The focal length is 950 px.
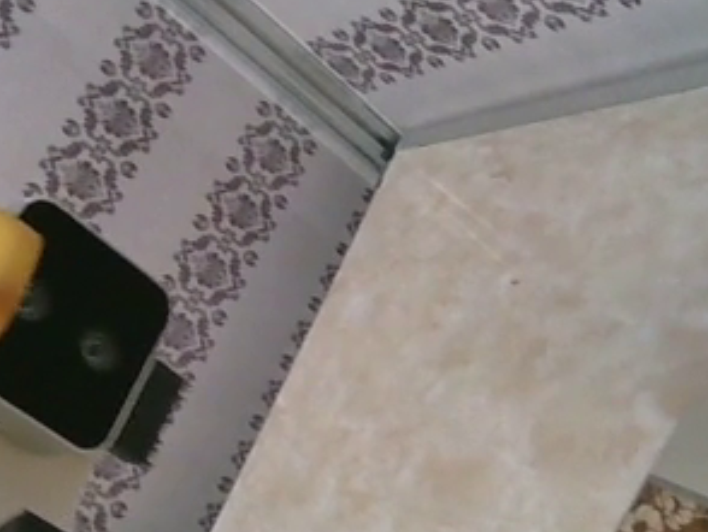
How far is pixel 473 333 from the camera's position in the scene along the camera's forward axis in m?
0.615

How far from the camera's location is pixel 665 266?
1.742 feet

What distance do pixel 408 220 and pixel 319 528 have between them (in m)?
0.255

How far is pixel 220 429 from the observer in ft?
2.601

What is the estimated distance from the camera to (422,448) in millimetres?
587

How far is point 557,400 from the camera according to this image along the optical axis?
1.741 feet

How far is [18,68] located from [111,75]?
0.249ft

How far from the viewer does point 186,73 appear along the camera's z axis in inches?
31.04

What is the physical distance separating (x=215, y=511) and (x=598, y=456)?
0.397 m

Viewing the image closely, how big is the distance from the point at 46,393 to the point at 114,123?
1.943ft

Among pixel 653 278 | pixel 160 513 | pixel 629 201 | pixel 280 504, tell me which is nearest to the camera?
pixel 653 278

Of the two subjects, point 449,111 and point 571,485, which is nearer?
point 571,485

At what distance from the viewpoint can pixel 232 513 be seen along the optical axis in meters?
0.693

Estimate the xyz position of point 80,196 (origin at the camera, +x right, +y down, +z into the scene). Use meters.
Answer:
(-0.214, -0.055, 0.730)

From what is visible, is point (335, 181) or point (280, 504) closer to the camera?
point (280, 504)

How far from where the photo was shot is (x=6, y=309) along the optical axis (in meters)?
0.085

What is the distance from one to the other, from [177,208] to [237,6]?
174 mm

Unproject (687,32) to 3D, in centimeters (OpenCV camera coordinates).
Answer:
(20.7, -14.6, 62.2)

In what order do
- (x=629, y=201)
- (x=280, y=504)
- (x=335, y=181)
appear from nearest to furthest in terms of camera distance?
(x=629, y=201), (x=280, y=504), (x=335, y=181)

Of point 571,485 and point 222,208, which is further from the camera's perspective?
point 222,208

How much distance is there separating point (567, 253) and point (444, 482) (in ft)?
0.522

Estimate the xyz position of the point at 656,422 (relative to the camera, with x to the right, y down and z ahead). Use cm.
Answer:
(14.8, 7.8, 47.8)

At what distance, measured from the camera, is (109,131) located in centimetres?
74.5
